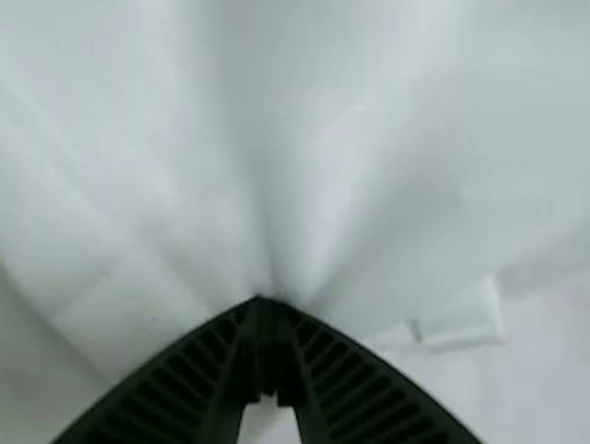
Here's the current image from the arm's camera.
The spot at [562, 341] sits 4.7 inches from the camera.
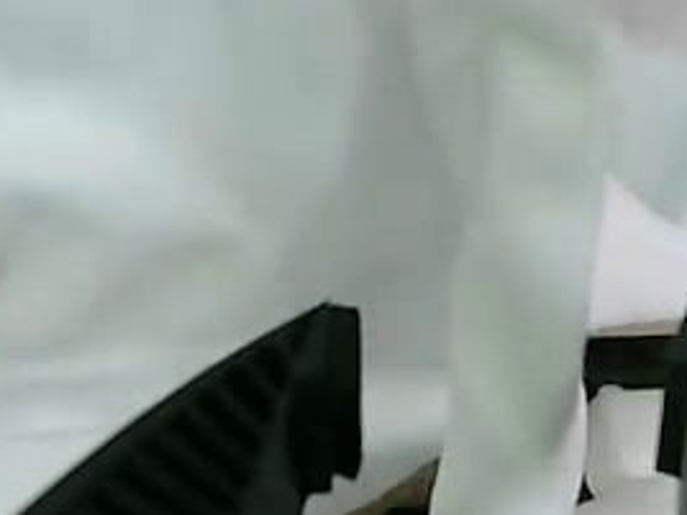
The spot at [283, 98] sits 5.6 inches from the camera.
